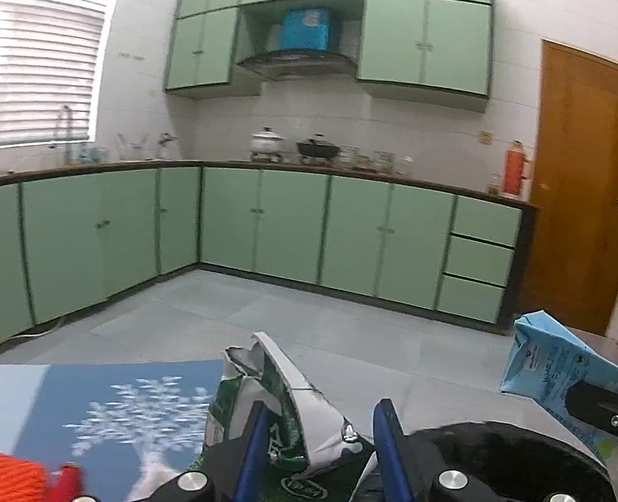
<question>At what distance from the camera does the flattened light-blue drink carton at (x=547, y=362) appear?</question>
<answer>approx. 0.15 m</answer>
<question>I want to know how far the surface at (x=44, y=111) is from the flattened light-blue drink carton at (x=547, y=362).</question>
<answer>approx. 2.49 m</answer>
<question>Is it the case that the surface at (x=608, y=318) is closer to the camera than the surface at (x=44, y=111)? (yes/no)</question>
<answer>no</answer>
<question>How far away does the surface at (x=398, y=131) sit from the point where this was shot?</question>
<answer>approx. 2.45 m</answer>
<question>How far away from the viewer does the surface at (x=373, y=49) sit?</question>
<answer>approx. 2.00 m</answer>
